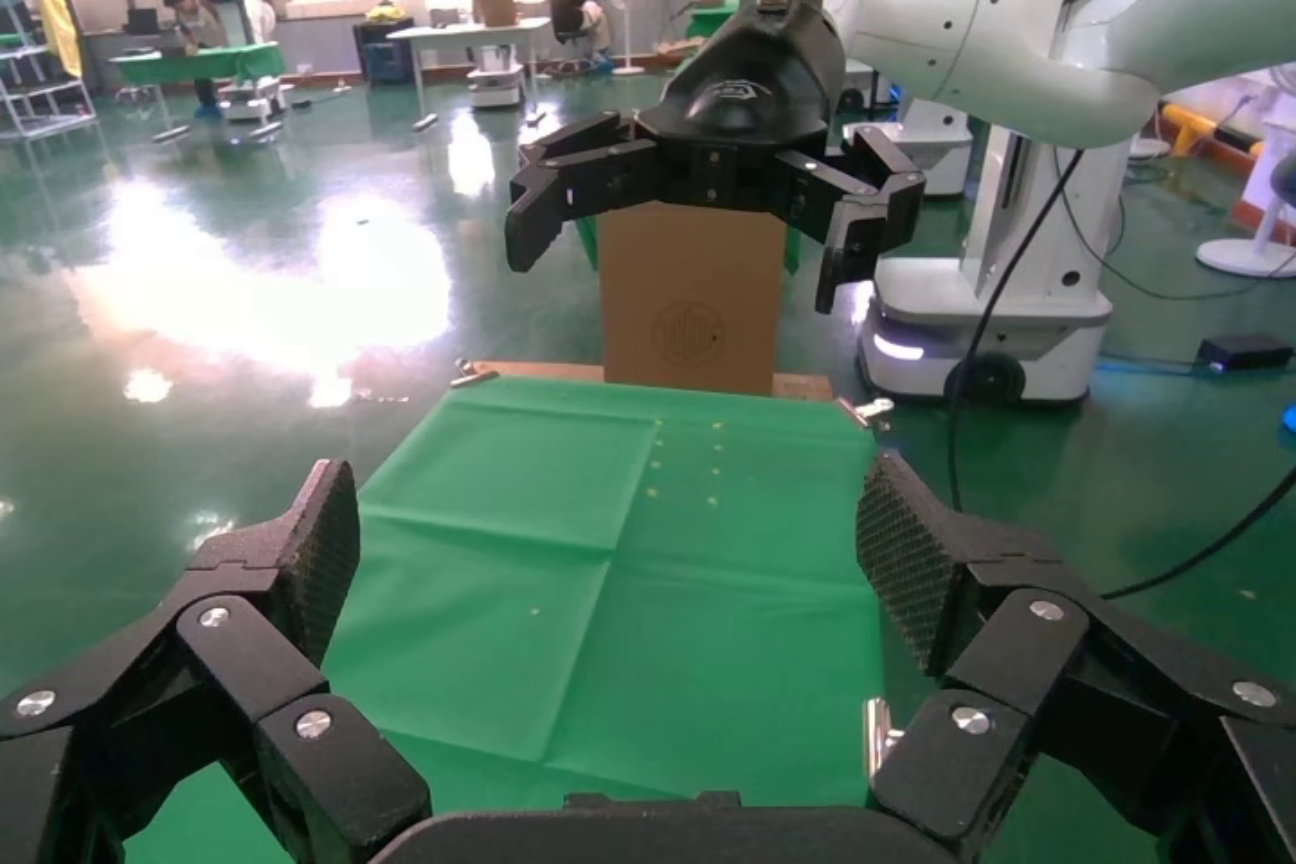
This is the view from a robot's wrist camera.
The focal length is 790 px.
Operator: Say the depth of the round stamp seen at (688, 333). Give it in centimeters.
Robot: 145.9
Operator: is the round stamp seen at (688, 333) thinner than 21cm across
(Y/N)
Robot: Y
